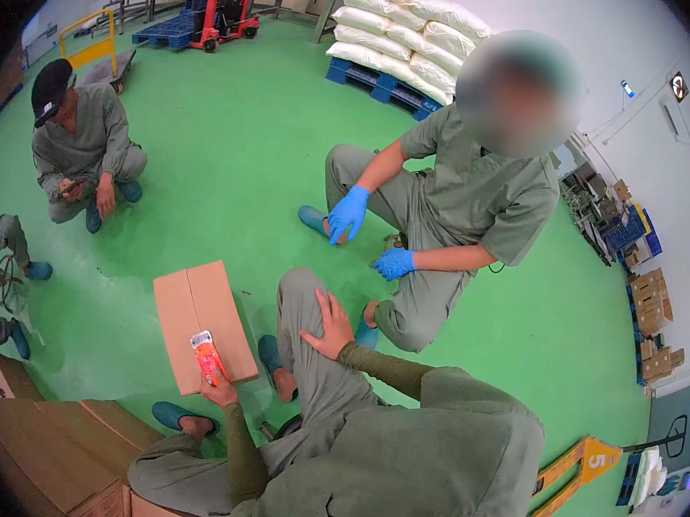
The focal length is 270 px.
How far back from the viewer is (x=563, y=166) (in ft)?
7.196

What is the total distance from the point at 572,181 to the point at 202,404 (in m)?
4.666

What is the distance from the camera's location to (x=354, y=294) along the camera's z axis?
122.1 cm

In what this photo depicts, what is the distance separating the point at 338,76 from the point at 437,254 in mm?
1838

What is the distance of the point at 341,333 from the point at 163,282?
552 mm

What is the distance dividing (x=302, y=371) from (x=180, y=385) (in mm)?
358

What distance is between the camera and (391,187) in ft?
2.966

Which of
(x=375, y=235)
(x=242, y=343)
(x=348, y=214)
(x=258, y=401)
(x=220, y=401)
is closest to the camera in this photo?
(x=220, y=401)

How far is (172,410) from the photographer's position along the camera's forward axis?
0.676m

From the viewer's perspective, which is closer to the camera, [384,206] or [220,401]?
[220,401]

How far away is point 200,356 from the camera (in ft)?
1.745

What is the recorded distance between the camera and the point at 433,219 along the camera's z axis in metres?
0.829

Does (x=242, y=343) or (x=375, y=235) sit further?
(x=375, y=235)

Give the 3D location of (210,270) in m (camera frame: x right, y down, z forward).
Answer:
(-0.400, 0.032, 0.719)

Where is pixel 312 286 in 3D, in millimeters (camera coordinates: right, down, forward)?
(-79, 69, 645)

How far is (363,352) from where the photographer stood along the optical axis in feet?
1.850

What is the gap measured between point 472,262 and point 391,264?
0.268m

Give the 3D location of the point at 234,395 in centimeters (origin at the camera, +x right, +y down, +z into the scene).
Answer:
(-27.3, 33.0, 54.5)

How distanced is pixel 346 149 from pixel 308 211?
1.600 ft

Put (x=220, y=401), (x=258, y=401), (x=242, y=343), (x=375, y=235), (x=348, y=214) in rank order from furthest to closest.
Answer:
(x=375, y=235), (x=258, y=401), (x=348, y=214), (x=242, y=343), (x=220, y=401)

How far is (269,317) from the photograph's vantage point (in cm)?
101.7

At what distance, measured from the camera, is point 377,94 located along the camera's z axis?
1934mm

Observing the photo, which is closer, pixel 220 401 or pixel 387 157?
pixel 220 401
